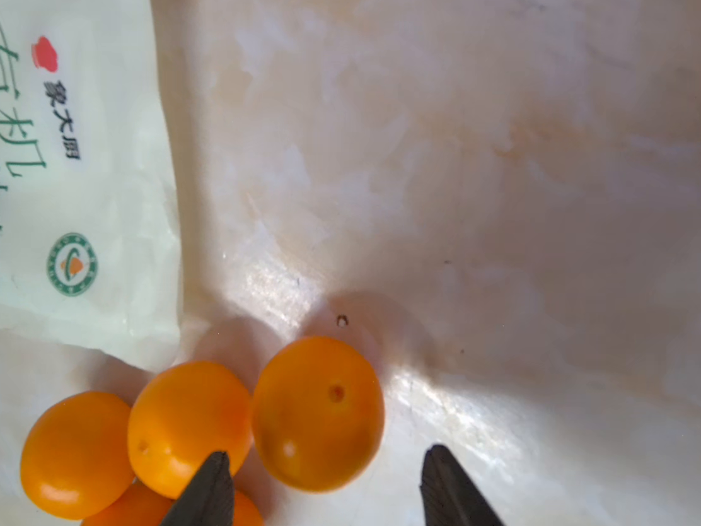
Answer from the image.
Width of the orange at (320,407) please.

about 3.1 cm

